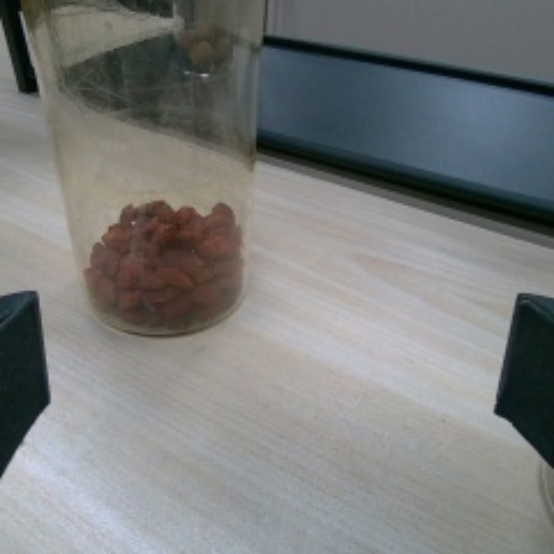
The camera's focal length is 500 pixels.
Is the width of the red crumbly content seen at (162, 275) too great for fingers that open to 9 centimetres?
[a] Yes [b] No
b

On screen, must the red crumbly content move down or up to reach the jar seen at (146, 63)?
[a] down [b] up
b

Centring the red crumbly content horizontally in the frame: does it need to travel right or left?
[a] left [b] right
b

